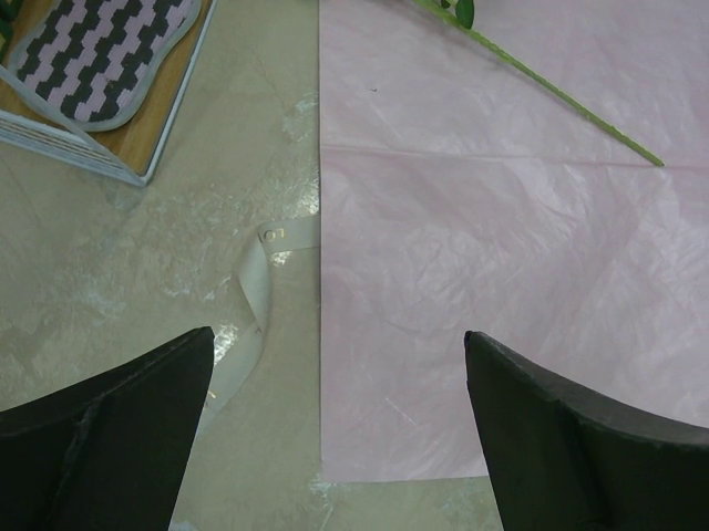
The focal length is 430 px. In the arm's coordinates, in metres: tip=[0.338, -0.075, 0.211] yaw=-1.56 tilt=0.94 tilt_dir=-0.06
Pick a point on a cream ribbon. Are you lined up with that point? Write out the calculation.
Cream ribbon: at (256, 279)
Where the gripper would land if lowered straight down: (323, 324)
Offset right in the image ≈ -0.051 m
Offset up in the image ≈ 0.034 m
Image right, in the arm's axes = (cos(yaw), sin(yaw)) = (cos(-1.56), sin(-1.56)) = (0.011, -1.000)
Image up, in the arm's axes = (-sin(yaw), cos(yaw)) = (1.000, 0.011)
Move = offset right · image right + offset up · image up = -0.051 · (0.011, -1.000) + 0.034 · (1.000, 0.011) = (0.033, 0.051) m
Goal = tip + move = (0.338, -0.075) + (0.033, 0.051) = (0.371, -0.024) m
Distance to move = √(0.033² + 0.051²) = 0.061 m
Lined up (within 0.02 m)? 0.061 ≥ 0.02, so no
